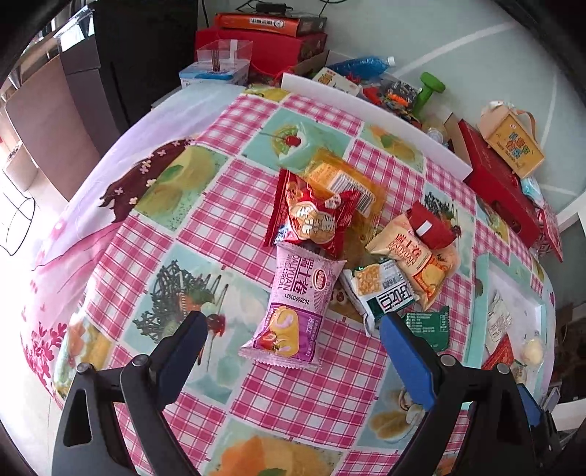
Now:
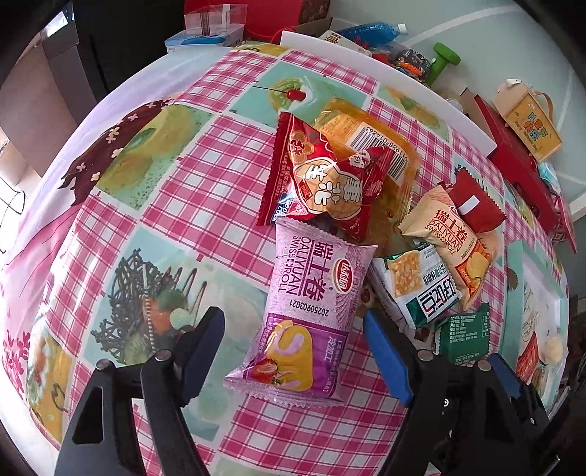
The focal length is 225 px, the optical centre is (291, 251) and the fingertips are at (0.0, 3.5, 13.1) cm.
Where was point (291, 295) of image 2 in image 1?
[285, 290]
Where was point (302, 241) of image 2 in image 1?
[293, 257]
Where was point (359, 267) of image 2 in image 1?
[331, 274]
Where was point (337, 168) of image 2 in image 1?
[316, 209]
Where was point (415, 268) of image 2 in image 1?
[375, 276]
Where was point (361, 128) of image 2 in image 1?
[338, 175]
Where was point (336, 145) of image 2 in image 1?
[320, 188]
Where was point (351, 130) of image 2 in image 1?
[331, 176]
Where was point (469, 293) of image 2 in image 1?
[427, 297]
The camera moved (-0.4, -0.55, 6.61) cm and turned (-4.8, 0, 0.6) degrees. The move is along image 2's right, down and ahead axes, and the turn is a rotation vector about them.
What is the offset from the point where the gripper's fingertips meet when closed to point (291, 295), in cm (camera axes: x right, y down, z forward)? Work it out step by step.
Same point in image 1: (285, 290)
Lens distortion: small
Corrected for the turn = (285, 290) rotated by (4.8, 0, -0.6) degrees = (285, 271)
Parallax in y = 271 - 295 = -24 px
Pixels from centre = 271 - 251 = 20 px
Depth = (focal length × move down - pixels from centre × move ahead) / parallax = (225 × (-0.55) - 20 × 6.61) / (-24) = (-123.75 - 132.2) / (-24) = -255.95 / (-24) = 10.7 cm
Right of the camera = (x - centre x) × depth / focal length = (291 - 291) × 10.7 / 225 = 0.0 cm
Down from the camera = (y - centre y) × depth / focal length = (295 - 251) × 10.7 / 225 = 2.1 cm
From the fingertips = (right, down, depth) - fingertips = (0.0, 2.1, 10.7) - (0.0, 3.5, 13.1) = (0.0, -1.4, -2.4) cm
Is that point where the fingertips would close? no
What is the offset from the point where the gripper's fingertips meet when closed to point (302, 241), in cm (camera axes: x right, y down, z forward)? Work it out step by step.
Same point in image 1: (293, 257)
Lens distortion: small
Corrected for the turn = (293, 257) rotated by (4.8, 0, -0.6) degrees = (293, 238)
Parallax in x = 293 - 302 = -9 px, too small to triangulate
Depth by eye ≈ 12.3 cm
Right of the camera = (x - centre x) × depth / focal length = (302 - 291) × 12.3 / 225 = 0.6 cm
Down from the camera = (y - centre y) × depth / focal length = (241 - 251) × 12.3 / 225 = -0.5 cm
From the fingertips = (right, down, depth) - fingertips = (0.6, -0.5, 12.3) - (0.0, 3.5, 13.1) = (0.6, -4.0, -0.8) cm
Is that point where the fingertips would close? no
